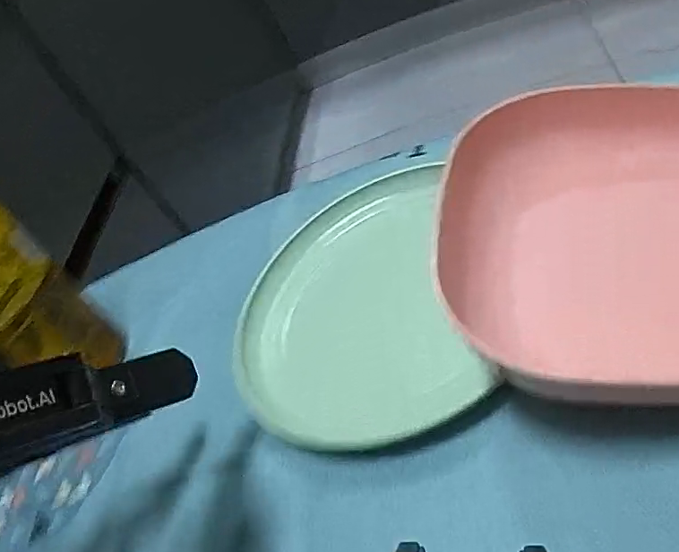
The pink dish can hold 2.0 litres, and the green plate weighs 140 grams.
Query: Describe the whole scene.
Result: A pale green plate sits on a light blue surface, with a pink, rounded dish partly over its right side. A black gripper part with white lettering comes in from the left, near a blurry yellow and amber object. Behind the table are dark panels and a grey tiled floor.
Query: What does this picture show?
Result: It shows a plate and a deep dish on a cloth-covered table, with part of a black robot gripper and a yellow item at the left.
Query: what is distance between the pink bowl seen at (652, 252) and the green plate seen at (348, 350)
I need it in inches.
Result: They're about 4.9 inches apart.
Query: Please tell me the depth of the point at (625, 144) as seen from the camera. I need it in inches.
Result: The camera is 9.4 inches from the point at (625, 144).
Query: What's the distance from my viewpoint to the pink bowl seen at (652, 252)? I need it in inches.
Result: About 8.6 inches from the camera.
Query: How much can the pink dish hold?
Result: The pink dish can hold 2.0 litres.
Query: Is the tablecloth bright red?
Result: No, the tablecloth is light blue.
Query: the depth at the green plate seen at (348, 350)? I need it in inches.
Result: Its depth is about 10.5 inches.
